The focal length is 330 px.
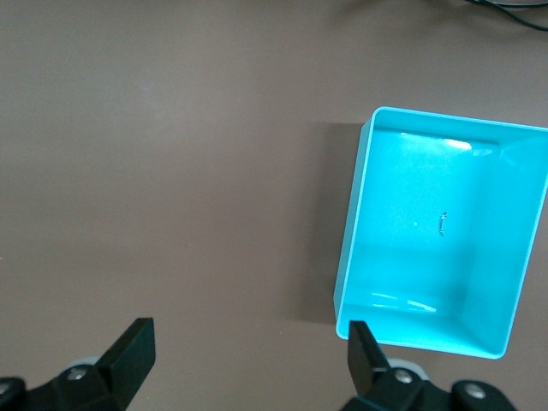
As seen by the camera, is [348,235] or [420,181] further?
[420,181]

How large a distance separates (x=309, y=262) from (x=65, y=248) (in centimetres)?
41.9

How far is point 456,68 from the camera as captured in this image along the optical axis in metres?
0.509

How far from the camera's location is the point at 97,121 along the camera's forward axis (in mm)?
534

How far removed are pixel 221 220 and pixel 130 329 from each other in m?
0.417

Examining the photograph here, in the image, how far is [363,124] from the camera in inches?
20.63

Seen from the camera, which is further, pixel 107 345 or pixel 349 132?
pixel 107 345

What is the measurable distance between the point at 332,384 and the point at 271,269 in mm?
240

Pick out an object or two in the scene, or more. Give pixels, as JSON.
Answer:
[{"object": "bin", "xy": [349, 258]}]

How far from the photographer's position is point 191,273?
56.6 cm

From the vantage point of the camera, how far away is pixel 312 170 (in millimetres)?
536

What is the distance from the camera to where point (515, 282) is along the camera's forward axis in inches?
17.95

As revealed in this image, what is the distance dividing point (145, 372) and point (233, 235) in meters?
0.413

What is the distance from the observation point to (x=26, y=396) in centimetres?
10.2

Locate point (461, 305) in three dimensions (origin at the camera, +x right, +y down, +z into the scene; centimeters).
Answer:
(31.6, 16.7, 55.8)

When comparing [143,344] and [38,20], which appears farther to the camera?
[38,20]

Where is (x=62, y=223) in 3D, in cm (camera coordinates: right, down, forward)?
(-36.4, 2.8, 55.9)

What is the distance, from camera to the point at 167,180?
544 millimetres
